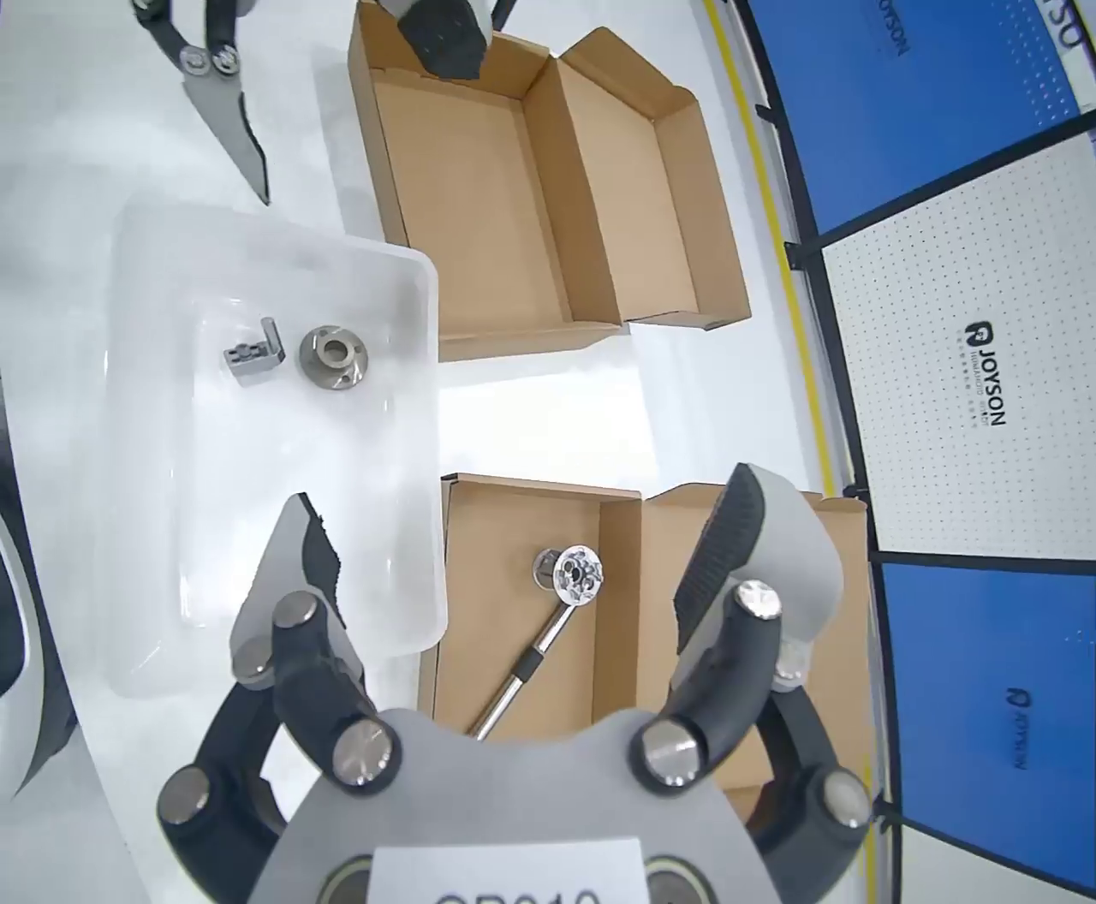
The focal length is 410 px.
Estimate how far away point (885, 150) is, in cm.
140.1
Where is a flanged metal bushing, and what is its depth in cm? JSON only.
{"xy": [332, 359], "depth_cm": 35.3}
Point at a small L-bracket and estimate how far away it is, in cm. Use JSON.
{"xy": [251, 354], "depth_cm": 31.9}
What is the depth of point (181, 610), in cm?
29.5
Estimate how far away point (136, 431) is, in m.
0.291
